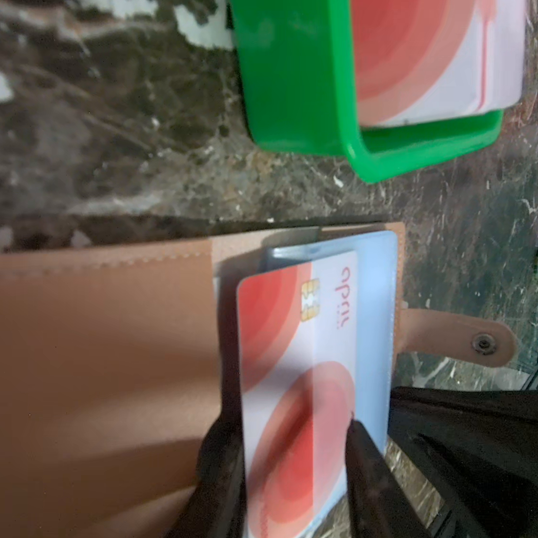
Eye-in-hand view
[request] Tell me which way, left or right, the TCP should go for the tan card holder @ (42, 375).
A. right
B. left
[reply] B
